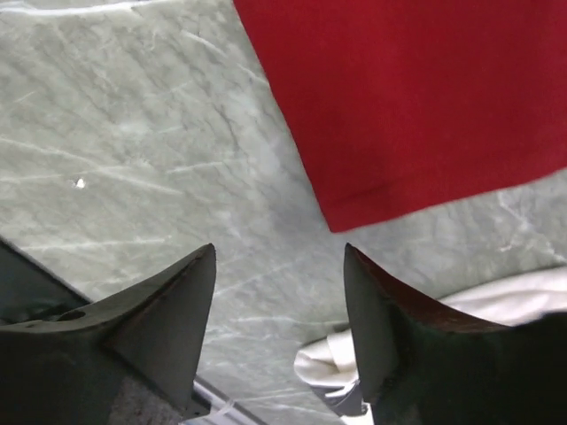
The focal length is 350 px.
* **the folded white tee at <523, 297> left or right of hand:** right
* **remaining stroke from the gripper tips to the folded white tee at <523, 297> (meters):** 0.028
